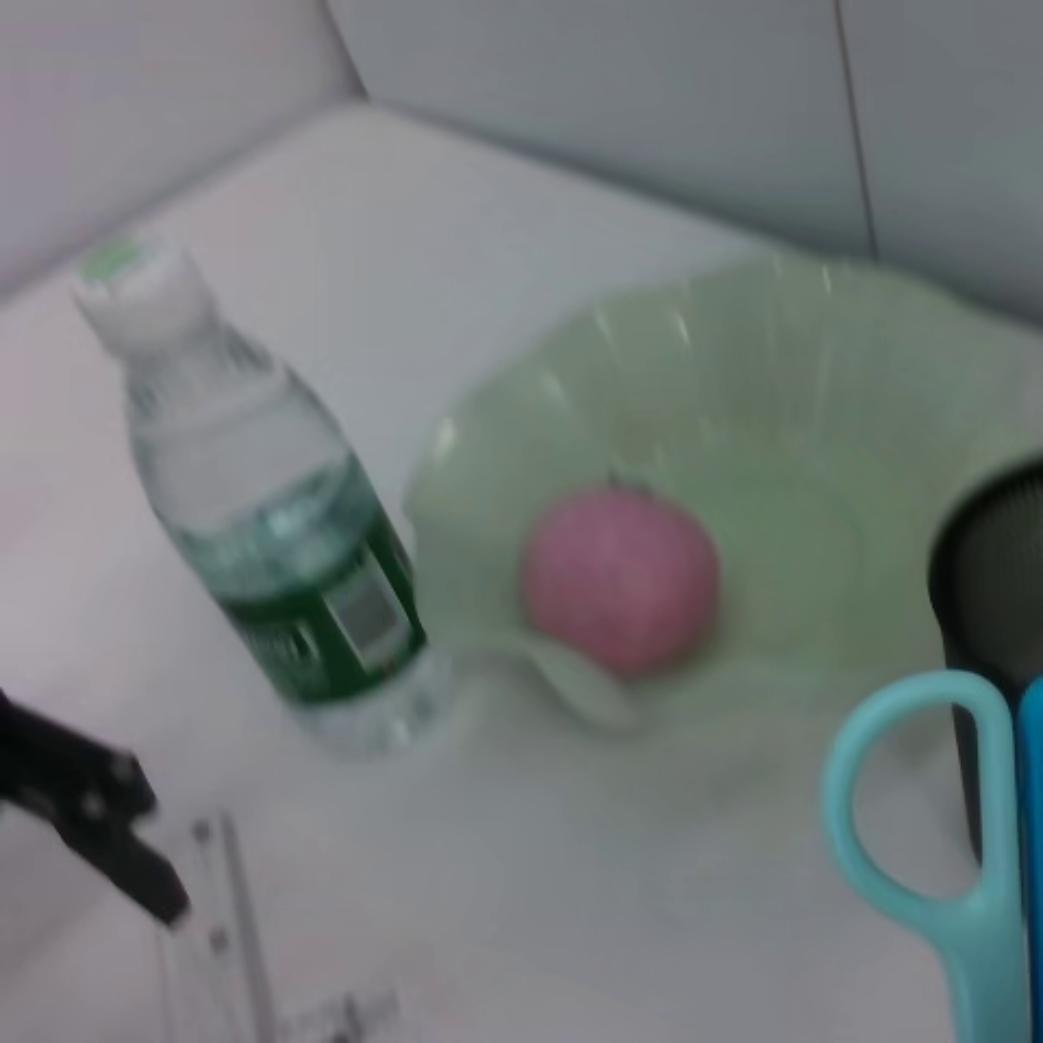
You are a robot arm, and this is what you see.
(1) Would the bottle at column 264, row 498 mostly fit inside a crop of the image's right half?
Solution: No
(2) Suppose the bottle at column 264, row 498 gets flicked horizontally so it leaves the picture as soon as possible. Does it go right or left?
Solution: Left
